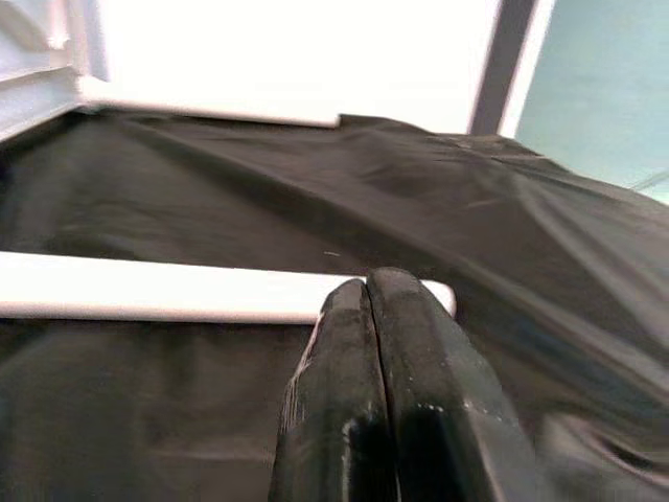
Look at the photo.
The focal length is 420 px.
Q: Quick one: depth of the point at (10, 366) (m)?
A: 0.163 meters.
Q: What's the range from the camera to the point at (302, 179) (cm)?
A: 44.1 centimeters.
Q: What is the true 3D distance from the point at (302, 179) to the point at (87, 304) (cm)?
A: 27.2 centimeters.
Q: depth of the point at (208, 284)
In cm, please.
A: 22.1 centimeters.
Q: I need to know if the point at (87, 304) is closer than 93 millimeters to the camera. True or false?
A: False.
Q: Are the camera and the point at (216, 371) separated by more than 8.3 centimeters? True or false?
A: True.
